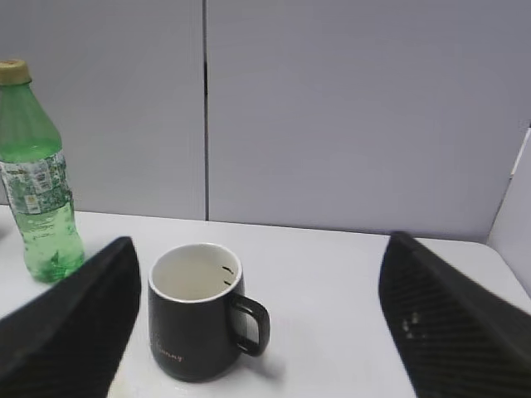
How wide is the squat black ceramic mug at (200, 309), for grasping purposes (cm)? Tell me briefly.

9.0 centimeters, roughly.

